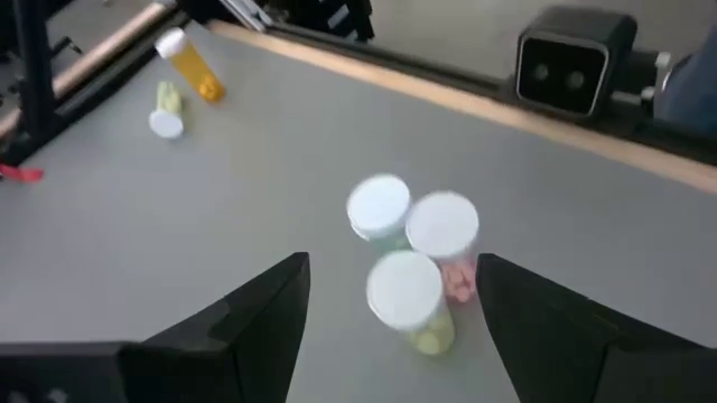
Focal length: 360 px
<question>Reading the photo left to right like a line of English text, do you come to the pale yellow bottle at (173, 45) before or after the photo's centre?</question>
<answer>Before</answer>
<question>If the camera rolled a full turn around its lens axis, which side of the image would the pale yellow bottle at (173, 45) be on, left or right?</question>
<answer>Left</answer>
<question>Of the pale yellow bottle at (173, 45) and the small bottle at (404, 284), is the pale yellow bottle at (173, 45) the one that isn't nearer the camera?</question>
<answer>Yes</answer>
